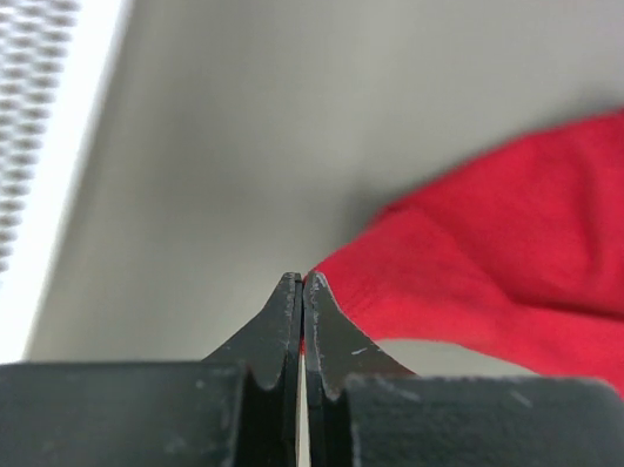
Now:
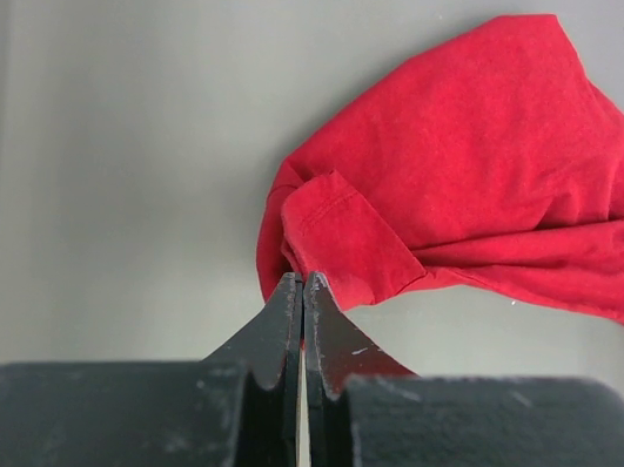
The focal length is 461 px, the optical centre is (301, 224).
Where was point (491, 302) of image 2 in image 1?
hidden
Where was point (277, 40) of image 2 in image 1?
[381, 95]
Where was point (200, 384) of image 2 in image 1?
on the gripper
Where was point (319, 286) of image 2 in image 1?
on the gripper
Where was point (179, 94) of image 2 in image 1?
[275, 134]
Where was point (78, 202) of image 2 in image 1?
[162, 221]
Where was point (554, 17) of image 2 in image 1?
out of view
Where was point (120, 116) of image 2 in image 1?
[217, 147]
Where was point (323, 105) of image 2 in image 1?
[414, 166]
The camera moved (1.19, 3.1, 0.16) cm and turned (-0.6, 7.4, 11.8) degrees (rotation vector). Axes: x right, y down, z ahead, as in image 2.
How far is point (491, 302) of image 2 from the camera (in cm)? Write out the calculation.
Same point in image 1: hidden, so can't triangulate
Depth by eye ≈ 40.4 cm
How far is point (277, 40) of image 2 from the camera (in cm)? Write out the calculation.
Same point in image 1: (381, 95)
Lens distortion: small
Without the rotation = (381, 95) rotated by (0.6, -7.4, -11.8) degrees = (293, 84)
Disparity in y = 84 - 40 = 44 px
Pixels from centre = 84 - 224 = -140 px
Depth = (focal length × move down - pixels from centre × move ahead) / disparity = (461 × 3.1 - (-140) × 0.16) / 44 = (1429.1 - (-22.4)) / 44 = 1451.5 / 44 = 33.0 cm
